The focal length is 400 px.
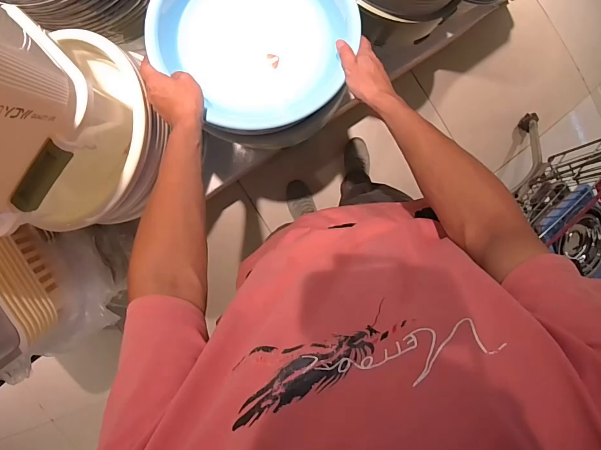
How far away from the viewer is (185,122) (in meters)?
0.480

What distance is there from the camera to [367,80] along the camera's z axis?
0.509m

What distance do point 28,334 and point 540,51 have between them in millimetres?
2017

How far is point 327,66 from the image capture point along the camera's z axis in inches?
23.73

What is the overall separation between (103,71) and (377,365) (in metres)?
0.630

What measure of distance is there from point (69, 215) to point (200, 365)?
0.395 m

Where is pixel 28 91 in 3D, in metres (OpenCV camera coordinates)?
(-0.258, -0.123, 0.293)

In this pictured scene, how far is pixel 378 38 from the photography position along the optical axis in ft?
2.721

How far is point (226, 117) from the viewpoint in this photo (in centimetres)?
58.8

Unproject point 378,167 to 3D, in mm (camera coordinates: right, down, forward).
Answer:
(290, -207, 1423)

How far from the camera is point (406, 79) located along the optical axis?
1440mm

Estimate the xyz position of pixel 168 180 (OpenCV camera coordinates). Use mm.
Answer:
(-150, -50, 431)

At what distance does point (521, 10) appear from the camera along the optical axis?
1373 mm

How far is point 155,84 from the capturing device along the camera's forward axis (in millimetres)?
502

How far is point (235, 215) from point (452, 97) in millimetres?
987

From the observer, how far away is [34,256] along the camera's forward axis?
65.4 cm

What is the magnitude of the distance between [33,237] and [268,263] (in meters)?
0.532
